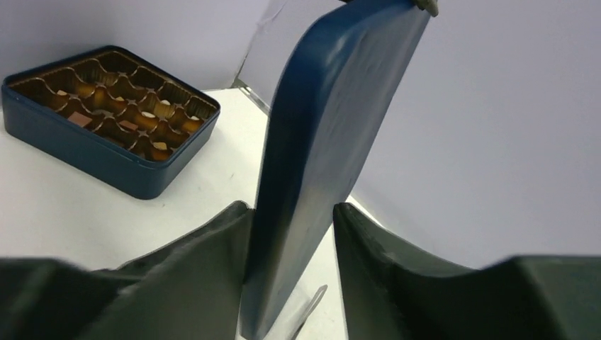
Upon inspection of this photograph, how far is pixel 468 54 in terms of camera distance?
44.3cm

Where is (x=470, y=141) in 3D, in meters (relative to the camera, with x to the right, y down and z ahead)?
(0.268, -0.044, 0.474)

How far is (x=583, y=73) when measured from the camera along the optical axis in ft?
1.24

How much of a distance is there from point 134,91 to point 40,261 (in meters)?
0.45

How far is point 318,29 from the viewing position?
0.256 feet

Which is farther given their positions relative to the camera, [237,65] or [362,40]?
[237,65]

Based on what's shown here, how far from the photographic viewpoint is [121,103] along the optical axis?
0.39 meters

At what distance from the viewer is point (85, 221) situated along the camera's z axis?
0.31 metres

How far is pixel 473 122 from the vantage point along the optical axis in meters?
0.47

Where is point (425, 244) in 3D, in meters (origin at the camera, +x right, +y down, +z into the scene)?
(0.237, 0.140, 0.569)

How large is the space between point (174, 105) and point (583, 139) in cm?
54.9

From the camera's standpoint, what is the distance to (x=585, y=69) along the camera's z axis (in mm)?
377

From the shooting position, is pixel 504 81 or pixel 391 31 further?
pixel 504 81

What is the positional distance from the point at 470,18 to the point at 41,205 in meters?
0.57

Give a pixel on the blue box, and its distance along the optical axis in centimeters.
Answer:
(78, 145), 32.1 centimeters

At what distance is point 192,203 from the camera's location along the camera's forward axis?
15.22 inches

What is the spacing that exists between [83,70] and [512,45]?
56.9 centimetres

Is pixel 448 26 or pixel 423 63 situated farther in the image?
pixel 423 63
